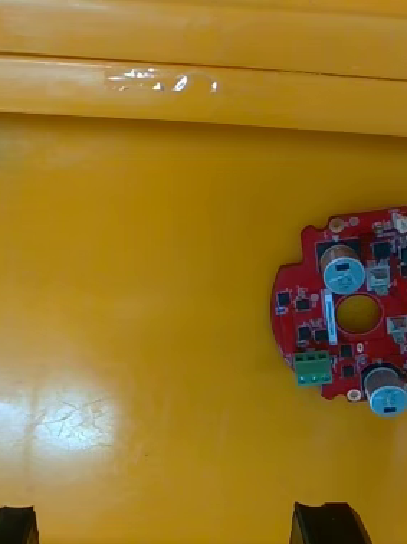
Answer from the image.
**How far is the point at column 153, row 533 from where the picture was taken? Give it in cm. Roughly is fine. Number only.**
30

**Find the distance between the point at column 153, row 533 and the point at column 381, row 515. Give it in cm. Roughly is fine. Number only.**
12

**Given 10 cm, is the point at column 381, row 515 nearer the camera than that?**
No.

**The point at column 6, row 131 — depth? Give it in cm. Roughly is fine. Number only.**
22

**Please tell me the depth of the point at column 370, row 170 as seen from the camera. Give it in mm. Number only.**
233

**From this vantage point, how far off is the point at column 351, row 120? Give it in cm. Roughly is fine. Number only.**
16

